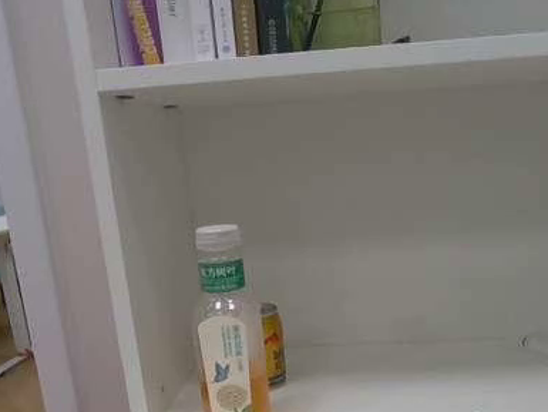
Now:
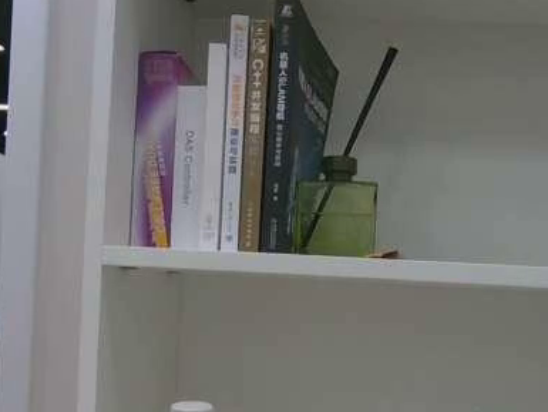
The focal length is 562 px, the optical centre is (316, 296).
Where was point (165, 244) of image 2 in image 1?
[159, 62]
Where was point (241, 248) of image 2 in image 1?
[240, 56]
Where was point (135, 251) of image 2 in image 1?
[129, 72]
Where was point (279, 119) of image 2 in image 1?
out of view
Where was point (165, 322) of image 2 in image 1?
[172, 161]
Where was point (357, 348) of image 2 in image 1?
[371, 165]
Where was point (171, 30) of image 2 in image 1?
out of view
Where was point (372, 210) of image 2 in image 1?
[374, 1]
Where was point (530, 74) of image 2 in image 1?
out of view
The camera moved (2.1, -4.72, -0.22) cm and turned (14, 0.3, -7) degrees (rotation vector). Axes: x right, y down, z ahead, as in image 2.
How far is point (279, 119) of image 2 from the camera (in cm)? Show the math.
Match in image 1: out of view, so can't triangulate
Depth by eye ≈ 55.2 cm
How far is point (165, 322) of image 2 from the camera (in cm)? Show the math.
Match in image 1: (172, 161)
Lens distortion: small
With the camera's turn undone = (172, 161) rotated by (-14, -0.3, 7) degrees = (182, 284)
Disparity in y = 284 − 322 = -38 px
Pixels from centre = 284 − 296 = -12 px
Depth = (focal length × move down − pixels from centre × move ahead) ÷ disparity = (562 × (-4.72) − (-12) × (-0.22)) ÷ (-38) = (-2652.64 − 2.64) ÷ (-38) = -2655.28 ÷ (-38) = 69.9 cm
